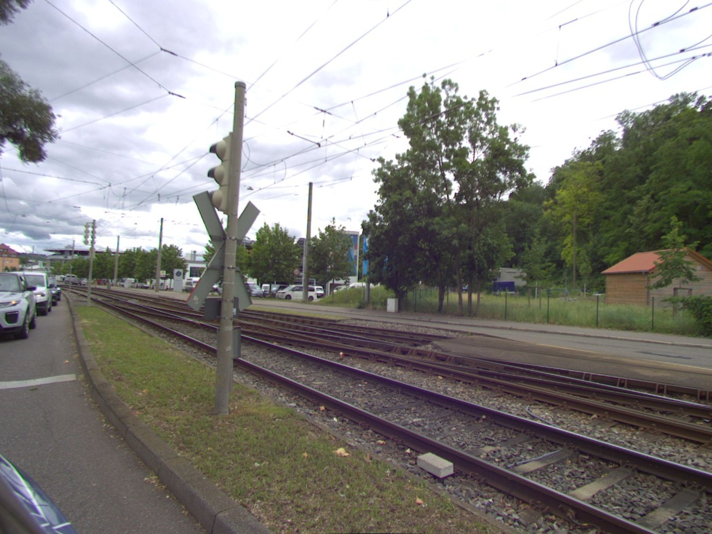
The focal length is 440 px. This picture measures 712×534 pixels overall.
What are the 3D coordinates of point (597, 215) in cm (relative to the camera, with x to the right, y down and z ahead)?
(4316, -889, 7721)

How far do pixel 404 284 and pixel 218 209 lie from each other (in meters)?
28.2

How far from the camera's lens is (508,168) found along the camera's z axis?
2522 cm

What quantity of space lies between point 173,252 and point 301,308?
1935 inches

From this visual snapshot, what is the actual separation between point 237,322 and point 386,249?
15.8m

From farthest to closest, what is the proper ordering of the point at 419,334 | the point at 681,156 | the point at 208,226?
the point at 681,156
the point at 419,334
the point at 208,226

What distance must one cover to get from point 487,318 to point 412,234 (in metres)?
6.87

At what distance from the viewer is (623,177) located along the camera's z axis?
6301 cm

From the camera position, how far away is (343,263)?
39.9 meters

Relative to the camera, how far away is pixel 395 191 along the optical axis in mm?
26369

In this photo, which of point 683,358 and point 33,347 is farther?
point 683,358

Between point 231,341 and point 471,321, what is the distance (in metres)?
15.6

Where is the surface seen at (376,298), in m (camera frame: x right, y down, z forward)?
(1.97, 2.91, 41.87)

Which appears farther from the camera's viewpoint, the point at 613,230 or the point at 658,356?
the point at 613,230

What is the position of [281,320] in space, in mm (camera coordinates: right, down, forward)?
(-3382, 2388, 20681)

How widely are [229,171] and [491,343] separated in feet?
31.7

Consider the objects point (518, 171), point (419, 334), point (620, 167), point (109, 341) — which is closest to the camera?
point (109, 341)

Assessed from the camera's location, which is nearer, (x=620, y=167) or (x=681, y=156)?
(x=681, y=156)

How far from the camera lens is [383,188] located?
91.7ft

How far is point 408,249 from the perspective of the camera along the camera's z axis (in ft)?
94.7

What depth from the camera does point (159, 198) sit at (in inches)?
1275

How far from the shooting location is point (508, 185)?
2714 cm

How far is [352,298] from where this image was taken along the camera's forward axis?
43195mm
